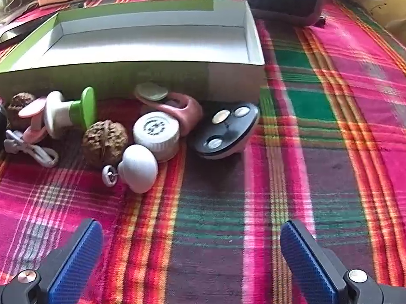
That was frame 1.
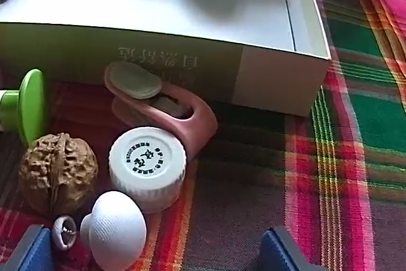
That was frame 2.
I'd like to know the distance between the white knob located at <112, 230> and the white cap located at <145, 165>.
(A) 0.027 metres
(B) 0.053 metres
A
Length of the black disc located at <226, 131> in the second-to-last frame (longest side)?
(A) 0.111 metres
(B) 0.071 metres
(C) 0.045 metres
C
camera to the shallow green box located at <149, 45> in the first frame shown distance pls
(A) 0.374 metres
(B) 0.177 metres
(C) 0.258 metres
C
